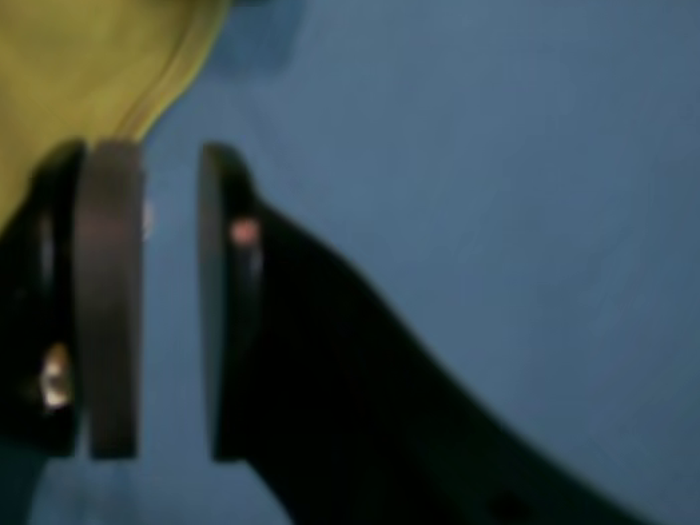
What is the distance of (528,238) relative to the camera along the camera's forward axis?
0.210m

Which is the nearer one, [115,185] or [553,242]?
[115,185]

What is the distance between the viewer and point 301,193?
0.682 feet

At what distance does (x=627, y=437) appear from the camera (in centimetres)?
20.4

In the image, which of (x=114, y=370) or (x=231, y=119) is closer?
(x=114, y=370)

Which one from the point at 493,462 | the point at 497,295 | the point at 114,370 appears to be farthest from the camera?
the point at 497,295

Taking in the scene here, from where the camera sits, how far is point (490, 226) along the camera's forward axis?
210 mm

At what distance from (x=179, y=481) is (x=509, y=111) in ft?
0.441

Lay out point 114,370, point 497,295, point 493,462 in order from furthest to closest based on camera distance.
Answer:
point 497,295, point 114,370, point 493,462

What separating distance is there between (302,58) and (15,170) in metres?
0.092

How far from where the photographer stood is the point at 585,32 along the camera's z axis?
8.69 inches

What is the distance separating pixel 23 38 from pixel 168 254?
0.273ft

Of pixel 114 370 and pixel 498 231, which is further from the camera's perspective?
pixel 498 231

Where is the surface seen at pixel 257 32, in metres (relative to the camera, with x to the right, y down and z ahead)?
(-0.028, -0.068, 0.215)

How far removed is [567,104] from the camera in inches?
8.54

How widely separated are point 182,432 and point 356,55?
11.7 centimetres

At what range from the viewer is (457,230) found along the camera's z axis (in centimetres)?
20.9

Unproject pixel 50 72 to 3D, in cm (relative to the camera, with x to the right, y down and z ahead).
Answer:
(-9.1, -5.8, 20.7)

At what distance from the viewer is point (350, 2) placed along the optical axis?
0.218 metres

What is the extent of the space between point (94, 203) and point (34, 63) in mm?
145

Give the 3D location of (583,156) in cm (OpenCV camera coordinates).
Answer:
(5.9, -2.8, 21.5)

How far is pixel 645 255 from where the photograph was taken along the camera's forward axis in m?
0.212

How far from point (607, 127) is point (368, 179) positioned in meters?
0.063
